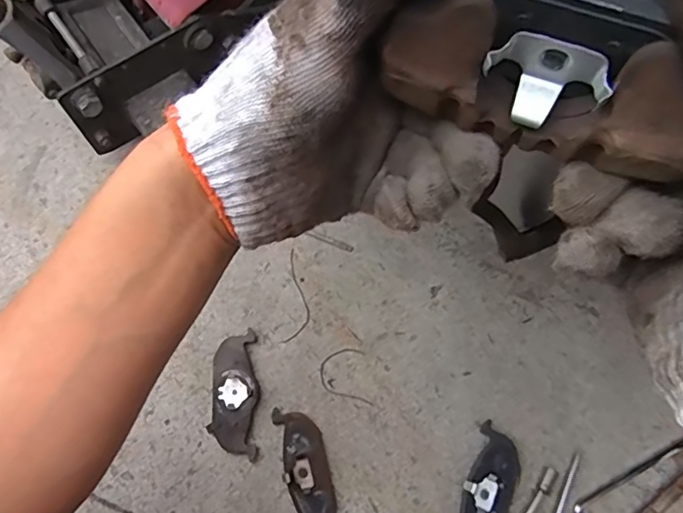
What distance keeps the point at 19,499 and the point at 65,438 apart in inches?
1.42

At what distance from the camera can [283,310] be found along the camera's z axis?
66.5 centimetres

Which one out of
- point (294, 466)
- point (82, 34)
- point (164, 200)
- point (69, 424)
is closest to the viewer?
point (164, 200)

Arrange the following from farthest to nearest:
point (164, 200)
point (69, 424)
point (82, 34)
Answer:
1. point (82, 34)
2. point (69, 424)
3. point (164, 200)

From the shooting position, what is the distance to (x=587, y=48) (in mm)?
180

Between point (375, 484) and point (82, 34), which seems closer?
point (375, 484)

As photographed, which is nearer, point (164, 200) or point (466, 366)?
point (164, 200)

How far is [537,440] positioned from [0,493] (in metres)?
0.55

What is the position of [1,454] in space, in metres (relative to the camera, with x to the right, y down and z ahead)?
(-0.148, 0.086, 0.226)

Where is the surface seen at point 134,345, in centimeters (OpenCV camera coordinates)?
(-9.1, 3.9, 23.0)

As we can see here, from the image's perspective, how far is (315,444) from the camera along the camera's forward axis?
0.60m

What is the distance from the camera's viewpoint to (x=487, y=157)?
8.22 inches

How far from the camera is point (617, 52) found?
0.574 ft

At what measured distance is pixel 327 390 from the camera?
632 mm

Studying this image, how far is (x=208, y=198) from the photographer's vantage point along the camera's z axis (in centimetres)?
21.1

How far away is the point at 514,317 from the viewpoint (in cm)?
67.0

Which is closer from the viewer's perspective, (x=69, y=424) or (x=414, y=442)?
(x=69, y=424)

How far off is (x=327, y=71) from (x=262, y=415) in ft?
1.67

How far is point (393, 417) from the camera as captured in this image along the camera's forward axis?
0.62 m

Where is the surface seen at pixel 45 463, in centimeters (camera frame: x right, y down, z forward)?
(-13.2, 9.2, 23.3)

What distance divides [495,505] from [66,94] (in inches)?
25.67

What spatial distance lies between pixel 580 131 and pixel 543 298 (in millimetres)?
526

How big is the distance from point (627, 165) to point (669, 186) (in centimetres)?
1.7
